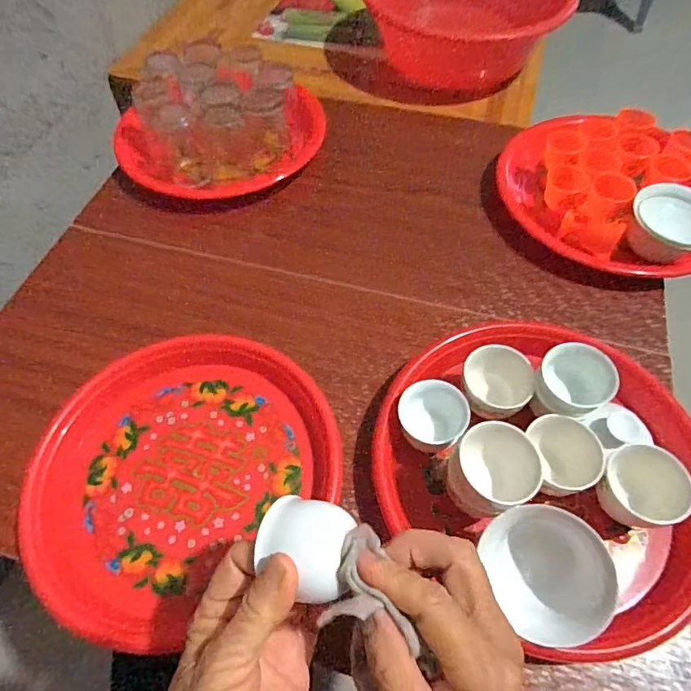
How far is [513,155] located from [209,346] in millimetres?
403

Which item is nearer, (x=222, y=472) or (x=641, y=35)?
(x=222, y=472)

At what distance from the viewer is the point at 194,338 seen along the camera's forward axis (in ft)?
1.445

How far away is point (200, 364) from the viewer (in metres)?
0.438

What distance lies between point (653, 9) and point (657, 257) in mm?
1701

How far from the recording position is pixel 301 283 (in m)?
0.504

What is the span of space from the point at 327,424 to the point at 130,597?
18.7 cm

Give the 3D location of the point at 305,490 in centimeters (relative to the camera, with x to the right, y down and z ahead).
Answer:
(-3.2, 11.7, 38.6)

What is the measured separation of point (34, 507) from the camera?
363 millimetres

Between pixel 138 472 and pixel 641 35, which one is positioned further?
pixel 641 35

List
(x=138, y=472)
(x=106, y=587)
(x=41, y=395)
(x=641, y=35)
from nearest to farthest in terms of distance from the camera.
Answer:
(x=106, y=587) < (x=138, y=472) < (x=41, y=395) < (x=641, y=35)

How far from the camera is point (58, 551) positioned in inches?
13.88

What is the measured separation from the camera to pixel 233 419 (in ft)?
1.377

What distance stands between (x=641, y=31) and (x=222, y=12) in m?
1.531

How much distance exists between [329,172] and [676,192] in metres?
0.375

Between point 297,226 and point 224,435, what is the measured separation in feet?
0.841

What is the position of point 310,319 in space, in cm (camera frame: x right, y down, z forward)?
(-3.5, -2.6, 48.0)

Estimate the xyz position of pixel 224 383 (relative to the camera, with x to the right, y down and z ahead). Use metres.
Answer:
(-0.110, 0.034, 0.437)

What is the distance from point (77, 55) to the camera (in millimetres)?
718

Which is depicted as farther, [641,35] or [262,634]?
[641,35]

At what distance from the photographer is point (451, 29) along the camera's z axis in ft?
2.463

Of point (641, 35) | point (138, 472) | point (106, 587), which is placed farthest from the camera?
point (641, 35)

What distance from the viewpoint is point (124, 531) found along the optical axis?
14.68 inches
